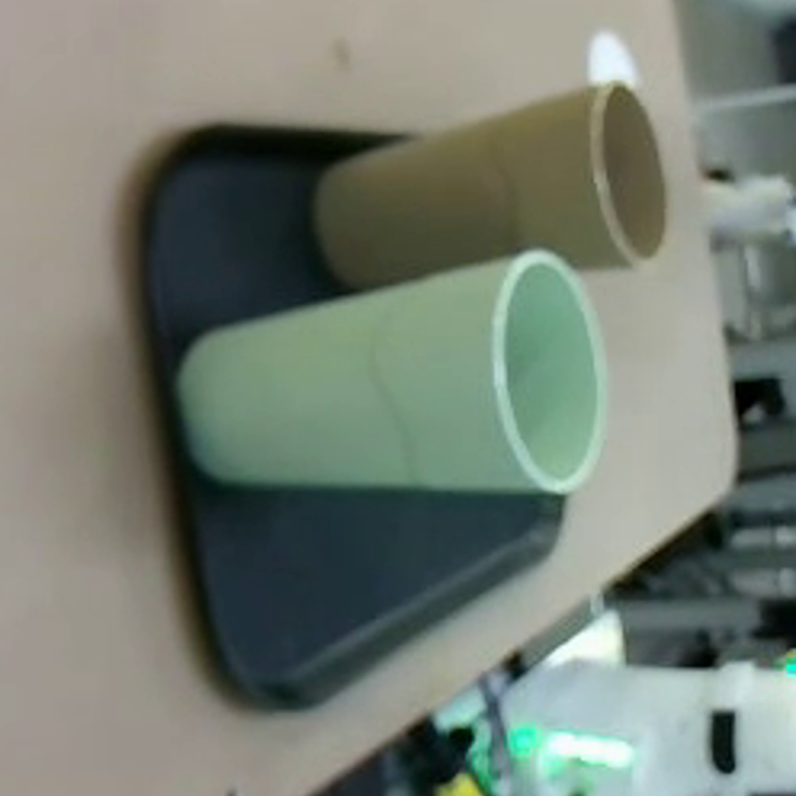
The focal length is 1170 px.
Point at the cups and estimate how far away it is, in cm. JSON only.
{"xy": [386, 393], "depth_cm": 40.7}
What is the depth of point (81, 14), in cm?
44.3
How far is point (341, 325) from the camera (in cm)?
43.2
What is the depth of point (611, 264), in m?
0.51
